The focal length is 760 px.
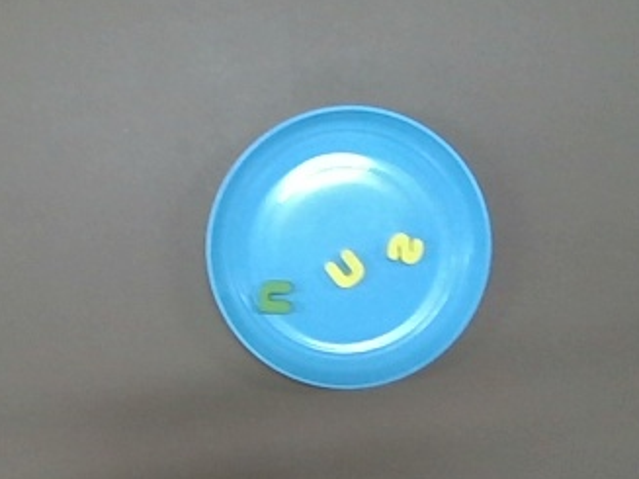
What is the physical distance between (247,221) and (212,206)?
0.096 ft

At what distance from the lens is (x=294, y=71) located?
1.798ft

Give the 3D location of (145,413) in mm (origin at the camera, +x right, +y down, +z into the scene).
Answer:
(-131, 130, 550)

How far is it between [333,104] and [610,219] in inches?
8.50

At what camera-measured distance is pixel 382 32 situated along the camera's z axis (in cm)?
55.2

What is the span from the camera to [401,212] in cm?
55.4

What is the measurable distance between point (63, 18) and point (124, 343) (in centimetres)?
23.6

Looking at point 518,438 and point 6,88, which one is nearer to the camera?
point 6,88

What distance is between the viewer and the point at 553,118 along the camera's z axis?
0.565m

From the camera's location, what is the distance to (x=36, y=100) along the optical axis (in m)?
0.534

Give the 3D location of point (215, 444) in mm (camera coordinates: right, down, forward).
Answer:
(-78, 155, 556)

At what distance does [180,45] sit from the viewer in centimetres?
54.1

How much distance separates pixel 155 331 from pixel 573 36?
36.2 cm

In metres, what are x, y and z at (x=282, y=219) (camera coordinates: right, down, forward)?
(-0.028, -0.013, 0.548)

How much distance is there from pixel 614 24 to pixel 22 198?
0.436 metres

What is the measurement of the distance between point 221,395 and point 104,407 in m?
0.089

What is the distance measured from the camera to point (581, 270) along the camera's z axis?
0.572 m

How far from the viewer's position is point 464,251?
0.553m

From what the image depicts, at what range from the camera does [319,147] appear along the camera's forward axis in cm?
54.3
